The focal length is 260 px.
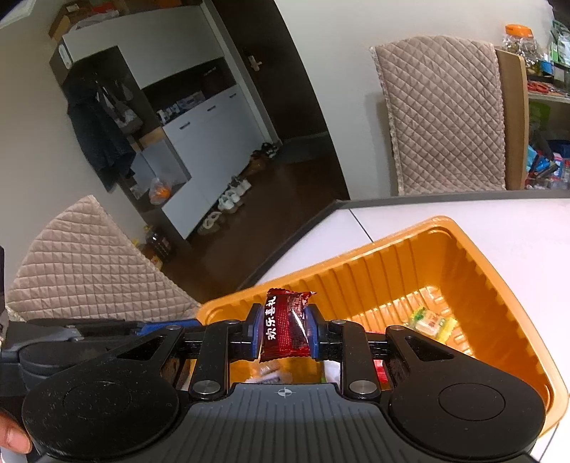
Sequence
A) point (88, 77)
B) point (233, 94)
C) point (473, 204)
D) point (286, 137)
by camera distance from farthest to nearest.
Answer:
point (286, 137) > point (233, 94) > point (88, 77) > point (473, 204)

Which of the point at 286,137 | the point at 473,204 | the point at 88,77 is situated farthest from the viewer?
the point at 286,137

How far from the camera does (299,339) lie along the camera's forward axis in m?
0.128

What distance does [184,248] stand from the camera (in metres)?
2.021

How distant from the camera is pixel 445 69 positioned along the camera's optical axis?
59.1cm

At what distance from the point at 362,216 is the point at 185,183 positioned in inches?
74.48

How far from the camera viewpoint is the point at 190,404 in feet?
0.167

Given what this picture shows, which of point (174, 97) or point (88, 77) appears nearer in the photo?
point (88, 77)

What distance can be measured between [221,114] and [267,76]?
729 millimetres

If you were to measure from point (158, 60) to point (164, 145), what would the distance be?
0.774 m

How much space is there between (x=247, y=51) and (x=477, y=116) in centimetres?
256.9

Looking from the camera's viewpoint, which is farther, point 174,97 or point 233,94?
point 233,94

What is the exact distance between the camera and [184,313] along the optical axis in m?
0.855

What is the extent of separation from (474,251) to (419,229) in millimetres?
58

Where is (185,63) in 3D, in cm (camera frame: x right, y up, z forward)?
(-88.7, 162.6, 184.3)

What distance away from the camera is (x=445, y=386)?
51 millimetres

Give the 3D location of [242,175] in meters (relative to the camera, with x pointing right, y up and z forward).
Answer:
(-0.418, 0.696, 2.537)

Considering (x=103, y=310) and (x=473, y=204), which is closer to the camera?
(x=473, y=204)

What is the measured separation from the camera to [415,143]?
79.8 cm

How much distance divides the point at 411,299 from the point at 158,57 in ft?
7.828

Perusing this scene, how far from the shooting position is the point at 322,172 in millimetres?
2116

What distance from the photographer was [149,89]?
161.6cm

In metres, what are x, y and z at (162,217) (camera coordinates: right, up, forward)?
(-0.935, 0.214, 1.878)
